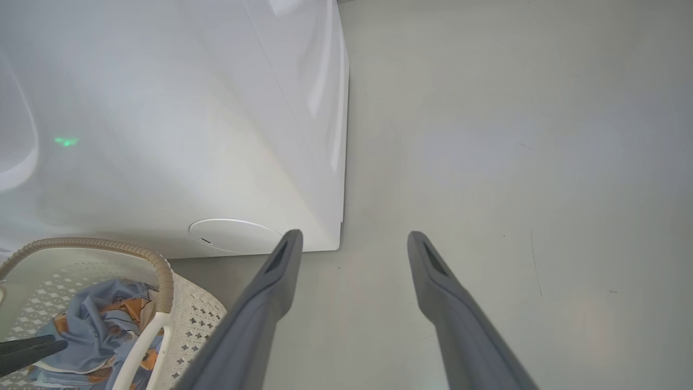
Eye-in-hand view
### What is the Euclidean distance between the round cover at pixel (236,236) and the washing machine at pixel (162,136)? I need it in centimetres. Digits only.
17

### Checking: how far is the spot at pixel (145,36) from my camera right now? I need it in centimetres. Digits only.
13

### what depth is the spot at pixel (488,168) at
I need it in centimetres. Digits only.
41

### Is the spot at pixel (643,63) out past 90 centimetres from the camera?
No.

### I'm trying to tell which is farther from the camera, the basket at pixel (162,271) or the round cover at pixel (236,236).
round cover

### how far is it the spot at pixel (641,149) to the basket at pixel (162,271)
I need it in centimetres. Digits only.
62

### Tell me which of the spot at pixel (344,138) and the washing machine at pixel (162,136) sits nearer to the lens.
washing machine at pixel (162,136)

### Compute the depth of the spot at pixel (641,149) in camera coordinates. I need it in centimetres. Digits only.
37

